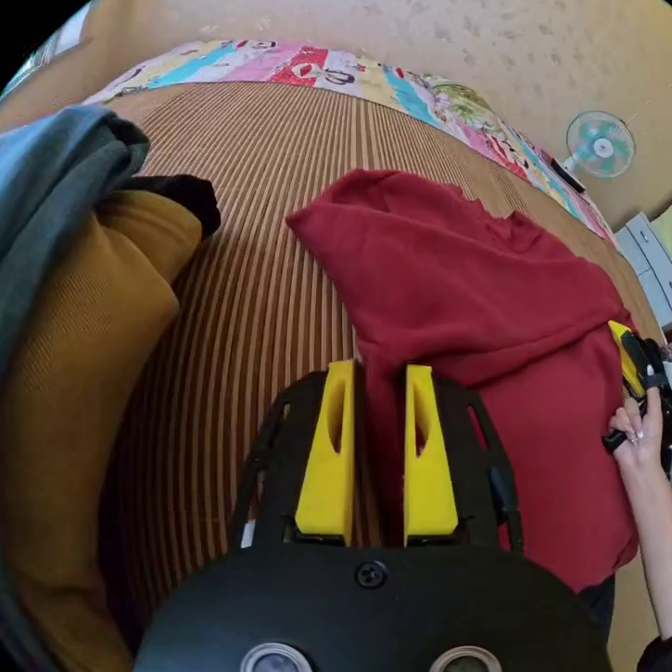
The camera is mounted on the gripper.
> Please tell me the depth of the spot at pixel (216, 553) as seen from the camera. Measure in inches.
around 4.1 inches
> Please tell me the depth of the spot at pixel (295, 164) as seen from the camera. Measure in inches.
around 10.6 inches
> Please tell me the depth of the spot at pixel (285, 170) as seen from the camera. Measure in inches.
around 10.3 inches
